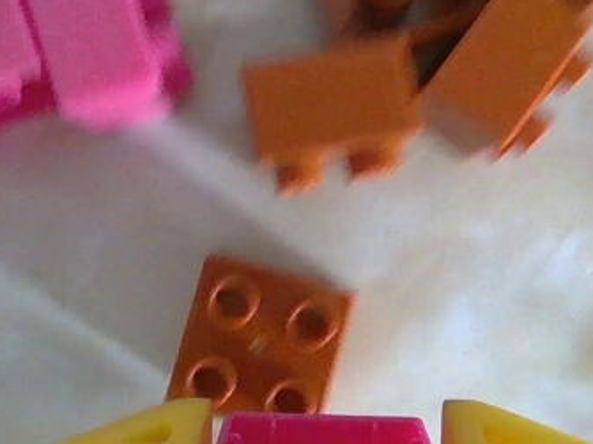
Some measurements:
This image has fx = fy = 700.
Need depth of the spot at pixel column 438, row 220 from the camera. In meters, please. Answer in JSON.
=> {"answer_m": 0.162}
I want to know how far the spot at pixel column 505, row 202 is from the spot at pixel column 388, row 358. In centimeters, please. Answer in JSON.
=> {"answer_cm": 4.6}
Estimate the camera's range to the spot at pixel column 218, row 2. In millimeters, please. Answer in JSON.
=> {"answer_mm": 161}
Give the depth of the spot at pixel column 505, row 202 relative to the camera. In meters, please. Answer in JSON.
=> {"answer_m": 0.163}
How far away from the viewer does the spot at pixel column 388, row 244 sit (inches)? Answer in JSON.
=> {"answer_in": 6.4}
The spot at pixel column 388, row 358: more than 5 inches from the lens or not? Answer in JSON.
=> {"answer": true}
